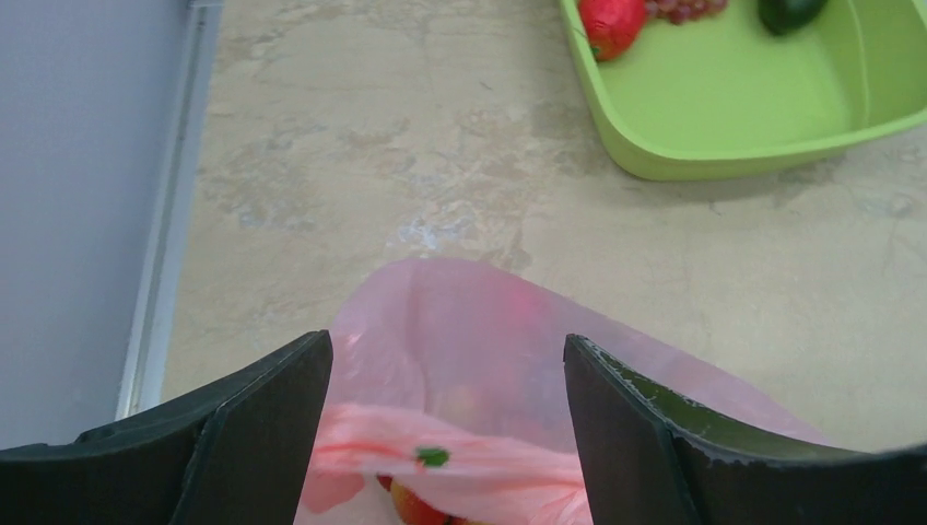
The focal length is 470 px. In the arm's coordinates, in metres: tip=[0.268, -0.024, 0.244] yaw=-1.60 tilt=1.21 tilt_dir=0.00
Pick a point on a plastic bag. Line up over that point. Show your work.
Plastic bag: at (455, 319)
Where the gripper would land: (476, 406)
Error right in the image ≈ -0.016 m
Error up in the image ≈ 0.065 m
Image right, in the arm's axes = (cos(yaw), sin(yaw)) = (cos(-1.60), sin(-1.60)) = (-0.029, -1.000)
Image up, in the arm's axes = (-sin(yaw), cos(yaw)) = (1.000, -0.029)
Move = error right × image right + error up × image up = -0.016 × (-0.029, -1.000) + 0.065 × (1.000, -0.029) = (0.065, 0.014) m
Goal = tip + move = (0.268, -0.024) + (0.065, 0.014) = (0.333, -0.010) m
Length of the move = √(0.065² + 0.014²) = 0.066 m
Lined up already (within 0.02 m)? 0.066 ≥ 0.02, so no
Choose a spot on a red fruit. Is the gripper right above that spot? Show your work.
Red fruit: at (609, 32)
Where the gripper would land: (476, 406)
Error right in the image ≈ 0.123 m
Error up in the image ≈ 0.317 m
Image right, in the arm's axes = (cos(yaw), sin(yaw)) = (cos(-1.60), sin(-1.60)) = (-0.029, -1.000)
Image up, in the arm's axes = (-sin(yaw), cos(yaw)) = (1.000, -0.029)
Move = error right × image right + error up × image up = 0.123 × (-0.029, -1.000) + 0.317 × (1.000, -0.029) = (0.313, -0.132) m
Goal = tip + move = (0.268, -0.024) + (0.313, -0.132) = (0.581, -0.156) m
Length of the move = √(0.313² + (-0.132)²) = 0.340 m
Lined up (within 0.02 m)? 0.340 ≥ 0.02, so no
